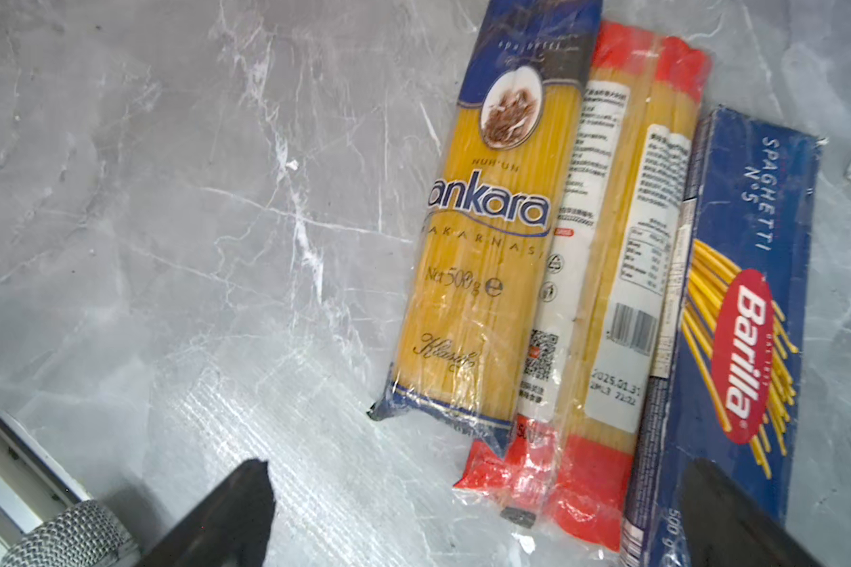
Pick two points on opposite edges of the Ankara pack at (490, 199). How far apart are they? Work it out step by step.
Actual span ≈ 7.4 cm
Edge pixels: (431, 184), (555, 217)
Apparent span = √((555 − 431)² + (217 − 184)²) = 128 px
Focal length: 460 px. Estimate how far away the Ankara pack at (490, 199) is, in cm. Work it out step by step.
Distance = focal length × actual span ÷ apparent span = 460 × 7.4 ÷ 128 = 26.6 cm
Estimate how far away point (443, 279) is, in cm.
24.4
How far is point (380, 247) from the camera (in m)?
0.28
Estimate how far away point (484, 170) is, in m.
0.26
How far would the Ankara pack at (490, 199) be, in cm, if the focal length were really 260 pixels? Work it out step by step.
Distance = focal length × actual span ÷ apparent span = 260 × 7.4 ÷ 128 = 15.0 cm
